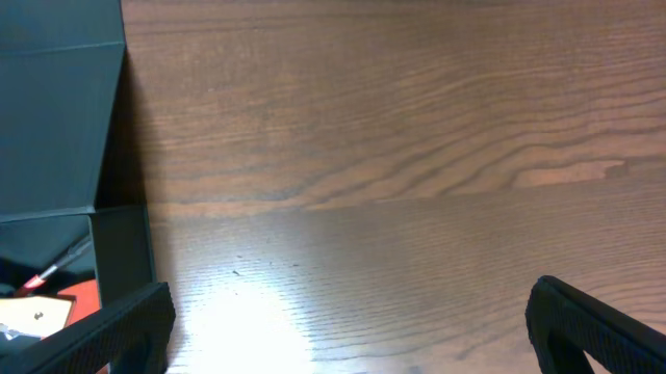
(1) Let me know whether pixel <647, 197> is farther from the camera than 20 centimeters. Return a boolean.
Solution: true
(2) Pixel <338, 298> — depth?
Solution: Pixel <338, 298> sits about 35.6 centimeters away.
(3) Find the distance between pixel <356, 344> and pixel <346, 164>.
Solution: It comes to 19.2 centimeters.
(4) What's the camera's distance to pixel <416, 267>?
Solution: It's about 35.6 centimeters away.
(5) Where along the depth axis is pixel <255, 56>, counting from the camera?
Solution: 34.6 centimeters.
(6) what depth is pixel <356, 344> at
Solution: Looks like 35.9 centimeters.
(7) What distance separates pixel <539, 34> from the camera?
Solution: That's 34.9 centimeters.
